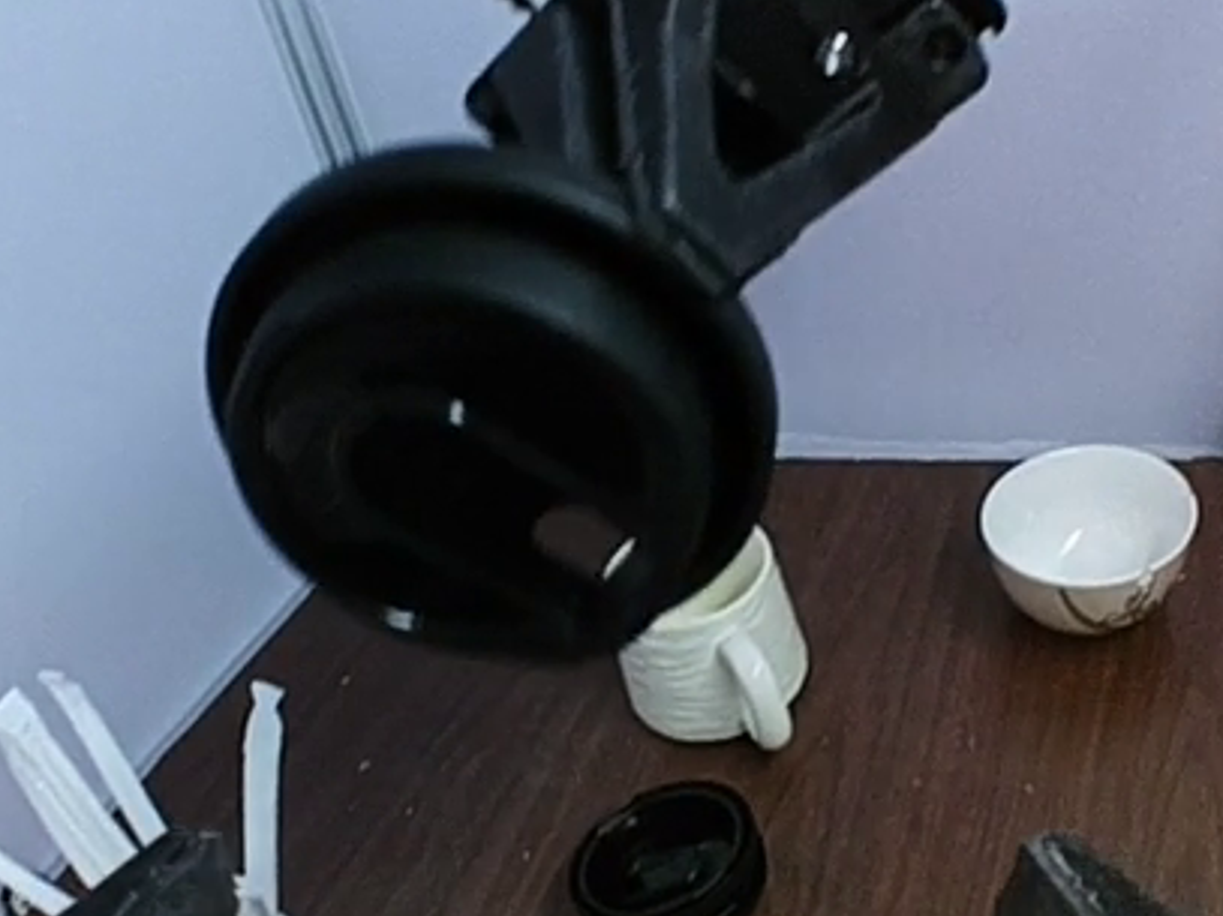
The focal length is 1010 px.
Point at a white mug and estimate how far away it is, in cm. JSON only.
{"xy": [719, 665], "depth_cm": 48.3}
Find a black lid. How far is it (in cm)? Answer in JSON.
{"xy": [665, 875], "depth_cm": 42.2}
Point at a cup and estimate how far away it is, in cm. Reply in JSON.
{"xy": [1086, 527], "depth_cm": 51.9}
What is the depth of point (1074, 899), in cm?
7.8
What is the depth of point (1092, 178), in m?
0.59
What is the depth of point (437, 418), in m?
0.13
